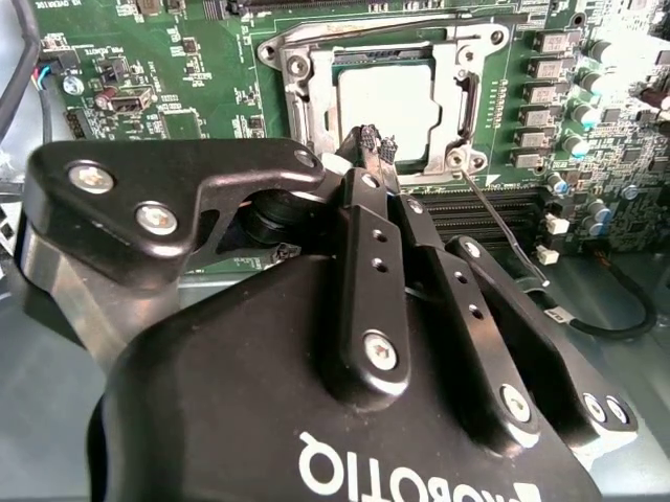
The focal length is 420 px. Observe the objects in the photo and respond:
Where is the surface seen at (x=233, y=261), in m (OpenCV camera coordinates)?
(-0.060, 0.008, 0.253)

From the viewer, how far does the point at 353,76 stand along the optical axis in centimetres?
17.0

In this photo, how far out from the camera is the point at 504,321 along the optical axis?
111mm

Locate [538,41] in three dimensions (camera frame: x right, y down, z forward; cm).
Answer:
(8.4, -8.5, 16.6)

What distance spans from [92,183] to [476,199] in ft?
0.60

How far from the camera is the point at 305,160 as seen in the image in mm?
122

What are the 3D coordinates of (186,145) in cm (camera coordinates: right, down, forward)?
(-3.4, -2.4, 9.7)

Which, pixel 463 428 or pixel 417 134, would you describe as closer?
pixel 463 428

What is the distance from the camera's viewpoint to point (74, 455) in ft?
0.54

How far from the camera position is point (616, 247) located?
0.23 meters

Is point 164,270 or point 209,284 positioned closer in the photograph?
point 164,270

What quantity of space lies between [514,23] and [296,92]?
0.303 feet

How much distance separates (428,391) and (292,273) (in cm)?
3.5

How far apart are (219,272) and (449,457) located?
210 mm

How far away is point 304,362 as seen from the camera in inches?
2.74

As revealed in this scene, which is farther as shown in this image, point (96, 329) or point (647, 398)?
point (647, 398)

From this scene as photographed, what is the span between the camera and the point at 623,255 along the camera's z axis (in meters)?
0.24

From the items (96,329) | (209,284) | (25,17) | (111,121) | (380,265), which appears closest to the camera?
(96,329)

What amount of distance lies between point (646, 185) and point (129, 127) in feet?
0.84

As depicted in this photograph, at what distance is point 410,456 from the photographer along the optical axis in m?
0.07

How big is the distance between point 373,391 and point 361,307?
0.62 inches

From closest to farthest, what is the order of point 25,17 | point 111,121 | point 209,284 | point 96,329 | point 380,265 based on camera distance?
point 96,329 < point 380,265 < point 25,17 < point 111,121 < point 209,284

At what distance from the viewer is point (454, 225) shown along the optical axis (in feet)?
0.73
